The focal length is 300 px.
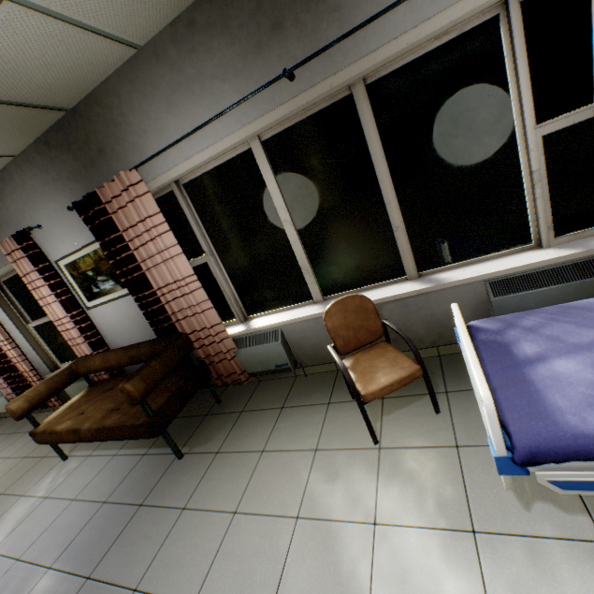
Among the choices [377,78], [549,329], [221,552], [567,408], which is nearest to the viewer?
[567,408]

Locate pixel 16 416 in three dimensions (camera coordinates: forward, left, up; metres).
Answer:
(3.39, 3.17, -1.35)

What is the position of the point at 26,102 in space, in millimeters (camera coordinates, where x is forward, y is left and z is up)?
(2444, 2204, 1585)

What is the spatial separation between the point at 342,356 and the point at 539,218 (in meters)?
1.99

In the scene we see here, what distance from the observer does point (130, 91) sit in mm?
2583

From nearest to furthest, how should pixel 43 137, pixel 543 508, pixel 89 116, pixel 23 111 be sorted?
pixel 543 508 → pixel 23 111 → pixel 89 116 → pixel 43 137

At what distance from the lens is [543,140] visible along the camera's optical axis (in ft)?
6.64

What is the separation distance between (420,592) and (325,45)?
10.4 feet

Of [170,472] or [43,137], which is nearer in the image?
[170,472]

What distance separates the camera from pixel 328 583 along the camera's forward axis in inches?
60.5

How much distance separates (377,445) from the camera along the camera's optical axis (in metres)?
2.16

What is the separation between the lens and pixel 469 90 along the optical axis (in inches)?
81.3

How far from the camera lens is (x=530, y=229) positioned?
2295 mm

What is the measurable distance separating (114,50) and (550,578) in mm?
4060

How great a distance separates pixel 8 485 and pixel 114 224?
3527 millimetres

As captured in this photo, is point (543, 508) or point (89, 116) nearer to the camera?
point (543, 508)

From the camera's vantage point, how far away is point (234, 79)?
2.30 metres

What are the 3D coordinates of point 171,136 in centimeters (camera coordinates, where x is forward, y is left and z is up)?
(265, 111, 142)

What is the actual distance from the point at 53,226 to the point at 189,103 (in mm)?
2376

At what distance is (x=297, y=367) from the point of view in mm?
3352

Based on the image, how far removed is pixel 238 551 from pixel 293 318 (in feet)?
5.87

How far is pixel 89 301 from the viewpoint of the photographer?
3.91m

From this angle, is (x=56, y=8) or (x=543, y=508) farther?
(x=56, y=8)
